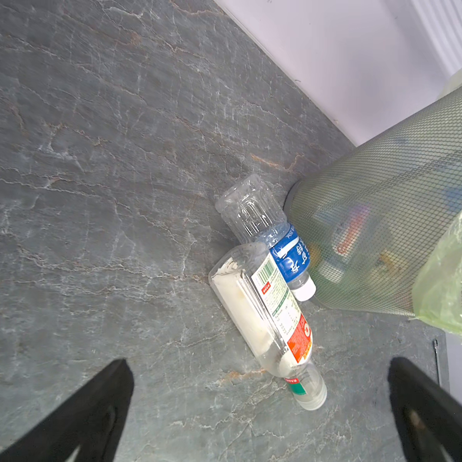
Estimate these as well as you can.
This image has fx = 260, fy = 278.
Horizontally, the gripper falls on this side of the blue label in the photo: left
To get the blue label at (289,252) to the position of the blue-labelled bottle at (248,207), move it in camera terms 4.7 cm left, 4.8 cm up and 1.8 cm back.
